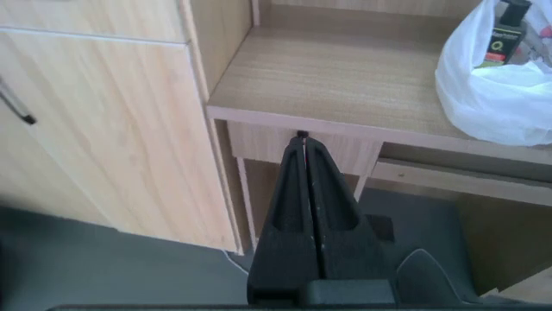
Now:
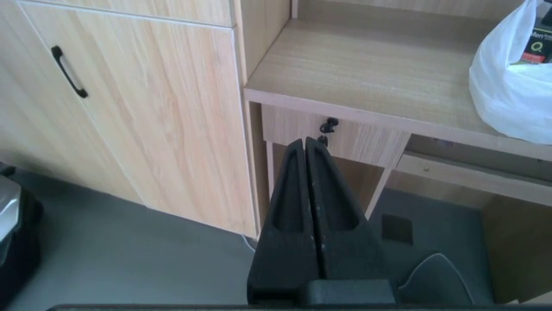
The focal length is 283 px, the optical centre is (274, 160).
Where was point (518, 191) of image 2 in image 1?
[491, 189]
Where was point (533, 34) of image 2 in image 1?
[493, 33]
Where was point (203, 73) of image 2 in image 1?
[161, 93]
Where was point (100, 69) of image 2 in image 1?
[46, 93]
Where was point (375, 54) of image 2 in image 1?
[342, 60]
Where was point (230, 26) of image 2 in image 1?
[184, 42]
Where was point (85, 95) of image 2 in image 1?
[33, 121]
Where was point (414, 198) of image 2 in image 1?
[392, 195]
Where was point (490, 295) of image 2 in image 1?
[471, 286]
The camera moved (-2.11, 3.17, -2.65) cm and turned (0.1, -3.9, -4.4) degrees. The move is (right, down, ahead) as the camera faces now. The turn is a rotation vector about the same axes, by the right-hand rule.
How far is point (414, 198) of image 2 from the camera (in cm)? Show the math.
Same point in image 1: (392, 195)
Lens distortion: small
With the camera's turn undone = (392, 195) rotated by (-0.1, 3.9, 4.4) degrees = (412, 207)
Shift in y = 207 − 198 = 9 px, too small to triangulate
Estimated depth ≈ 116.4 cm
